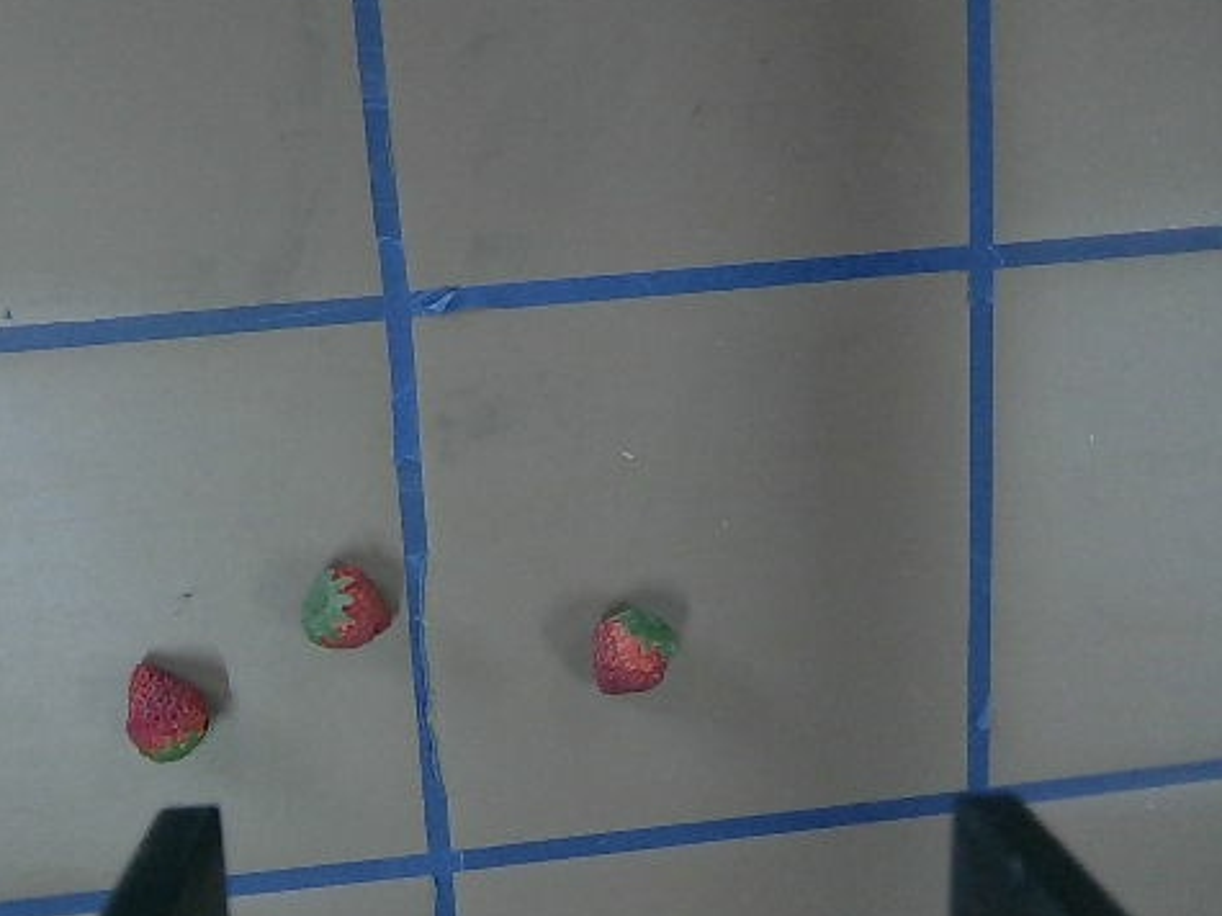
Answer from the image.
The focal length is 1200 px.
Query: How far should the jaws open to grab the red strawberry @ (168, 714)?
Result: 3.1 cm
Query: What's the camera's distance to the red strawberry @ (168, 714)?
Result: 45.7 cm
